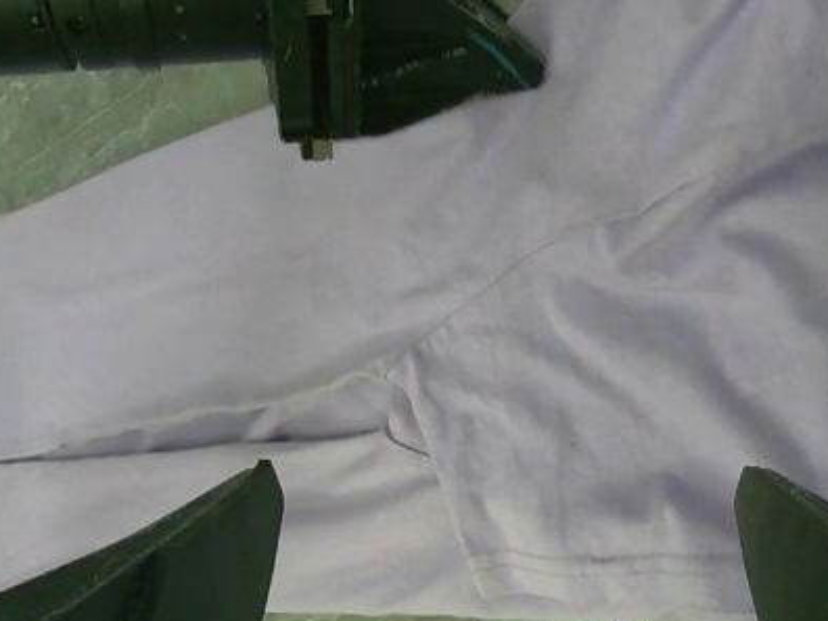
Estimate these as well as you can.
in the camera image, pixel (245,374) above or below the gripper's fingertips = above
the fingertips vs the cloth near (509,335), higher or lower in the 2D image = lower
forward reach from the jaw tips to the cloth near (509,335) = 5.8 inches
